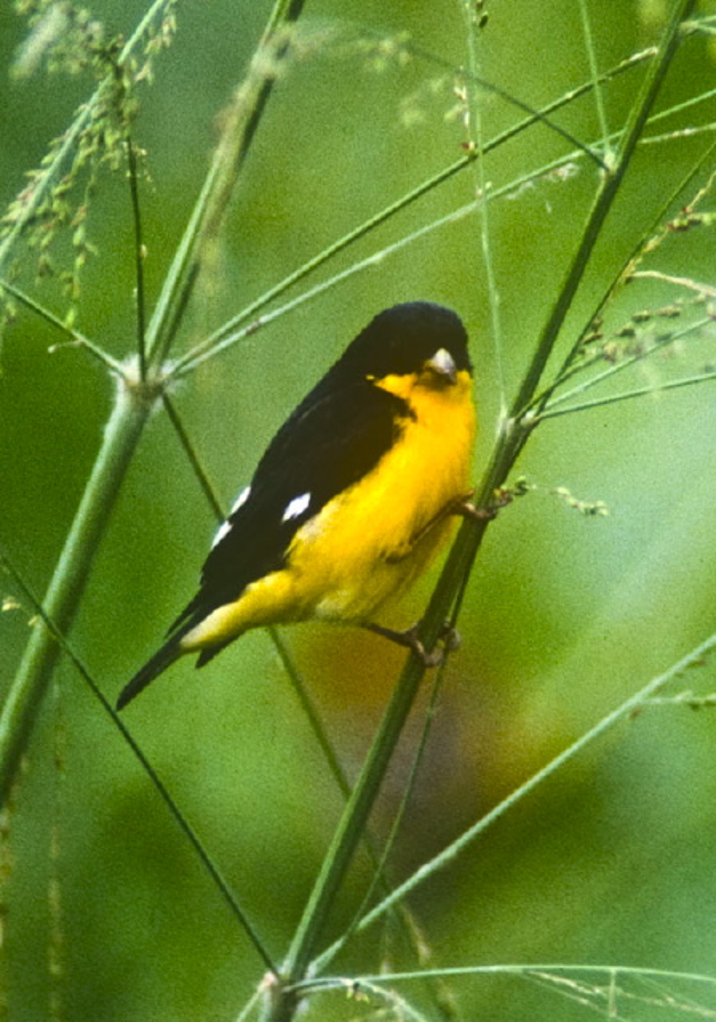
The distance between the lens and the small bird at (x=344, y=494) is 0.465 m.
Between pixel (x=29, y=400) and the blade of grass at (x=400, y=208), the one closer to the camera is the blade of grass at (x=400, y=208).
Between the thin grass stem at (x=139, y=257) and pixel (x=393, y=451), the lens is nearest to the thin grass stem at (x=139, y=257).
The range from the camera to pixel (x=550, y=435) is 0.490 m.
